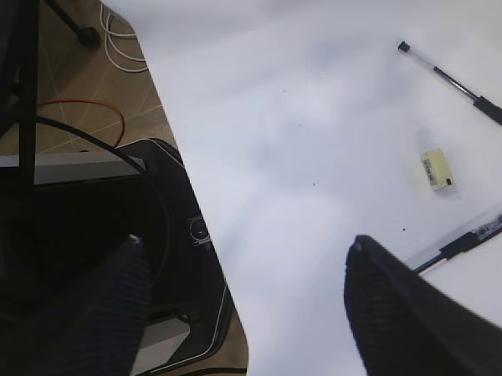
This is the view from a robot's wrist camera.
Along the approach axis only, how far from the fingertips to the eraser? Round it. ~0.20 m
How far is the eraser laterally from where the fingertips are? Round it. 0.16 m right
